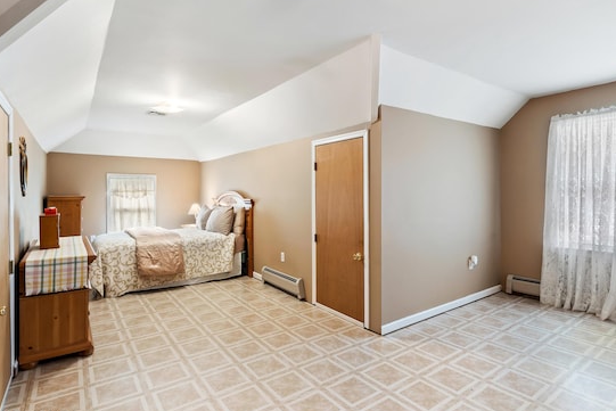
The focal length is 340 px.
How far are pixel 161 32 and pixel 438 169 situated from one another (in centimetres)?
293

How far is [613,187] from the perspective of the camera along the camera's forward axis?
11.4 ft

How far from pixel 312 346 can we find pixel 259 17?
103 inches

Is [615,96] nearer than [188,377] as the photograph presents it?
No

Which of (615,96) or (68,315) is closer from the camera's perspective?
(68,315)

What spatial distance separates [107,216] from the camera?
6868 mm

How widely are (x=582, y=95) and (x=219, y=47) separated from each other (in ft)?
13.0

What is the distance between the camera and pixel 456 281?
392 centimetres

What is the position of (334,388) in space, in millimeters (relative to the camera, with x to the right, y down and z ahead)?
(184, 1261, 2366)

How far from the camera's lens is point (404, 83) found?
3.05 meters

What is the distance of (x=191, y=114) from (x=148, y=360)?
343cm

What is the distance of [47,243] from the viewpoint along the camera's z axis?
10.2 ft

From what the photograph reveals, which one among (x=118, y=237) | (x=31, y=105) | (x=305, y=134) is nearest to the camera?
(x=31, y=105)

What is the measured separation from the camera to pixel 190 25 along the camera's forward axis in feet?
7.67

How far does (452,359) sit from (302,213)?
2295mm

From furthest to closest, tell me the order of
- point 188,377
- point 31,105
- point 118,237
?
1. point 118,237
2. point 31,105
3. point 188,377

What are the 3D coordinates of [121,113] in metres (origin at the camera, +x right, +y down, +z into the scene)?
(-2.69, -1.33, 4.96)

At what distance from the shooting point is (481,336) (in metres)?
3.16

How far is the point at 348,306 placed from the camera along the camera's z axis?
11.7 ft

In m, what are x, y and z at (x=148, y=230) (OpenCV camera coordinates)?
(-2.43, 0.38, 5.29)

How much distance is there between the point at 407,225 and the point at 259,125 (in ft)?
8.10

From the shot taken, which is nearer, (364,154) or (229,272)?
(364,154)

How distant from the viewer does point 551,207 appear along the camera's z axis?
3.91 m
